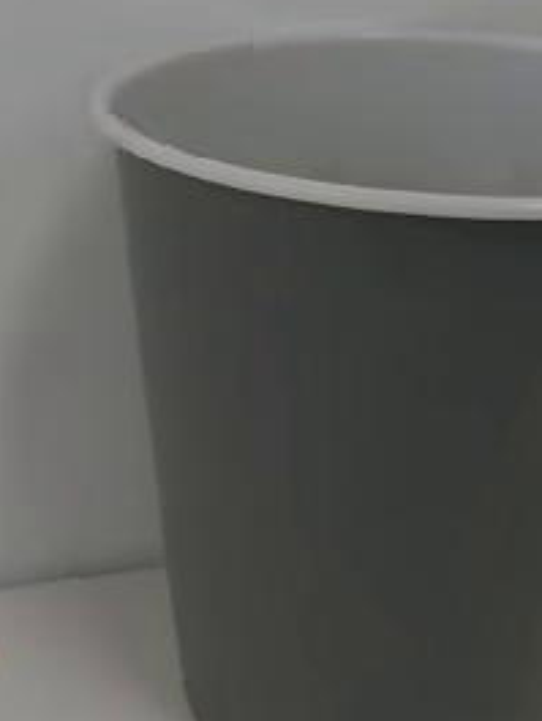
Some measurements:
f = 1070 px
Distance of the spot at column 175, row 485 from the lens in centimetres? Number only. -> 34.2
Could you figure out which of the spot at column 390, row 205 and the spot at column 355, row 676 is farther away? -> spot at column 355, row 676
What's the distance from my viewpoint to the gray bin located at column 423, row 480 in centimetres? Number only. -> 28.8
